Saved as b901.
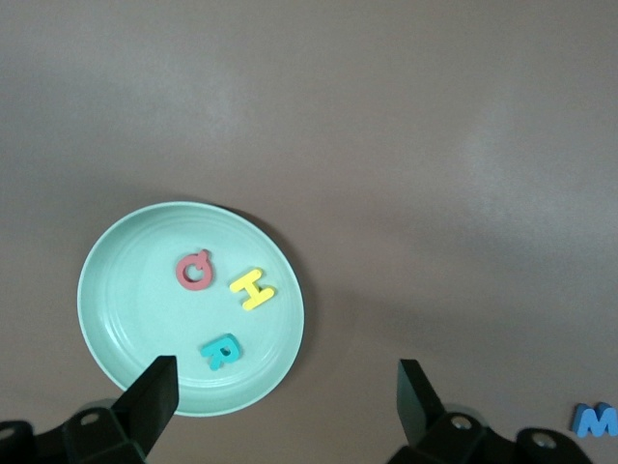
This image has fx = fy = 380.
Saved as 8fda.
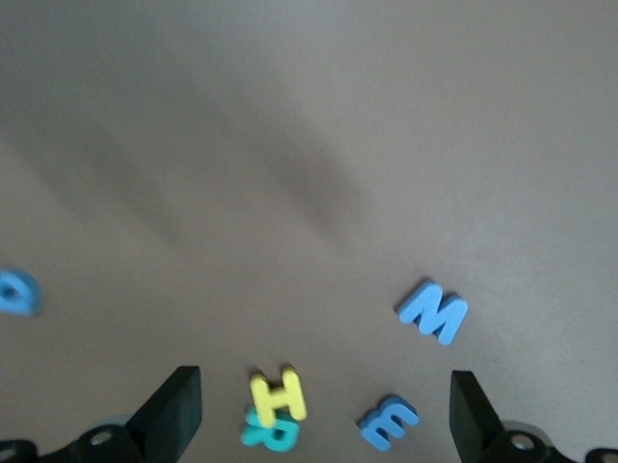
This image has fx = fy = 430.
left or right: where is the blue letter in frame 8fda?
right
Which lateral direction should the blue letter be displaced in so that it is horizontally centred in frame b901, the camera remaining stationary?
left
